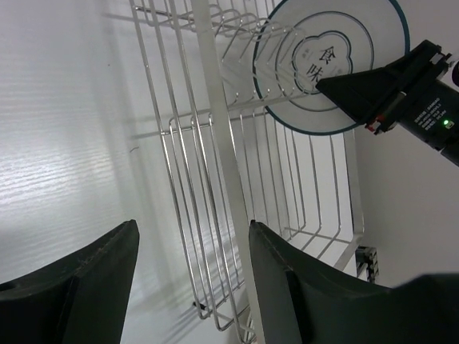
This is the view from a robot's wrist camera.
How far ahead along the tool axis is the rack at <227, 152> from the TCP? That'd be 0.079 metres.
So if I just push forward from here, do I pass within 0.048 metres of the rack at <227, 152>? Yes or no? yes
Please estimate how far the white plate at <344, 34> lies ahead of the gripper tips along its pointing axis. Looks like 0.316 metres.
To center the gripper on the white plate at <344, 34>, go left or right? Confirmed: right.
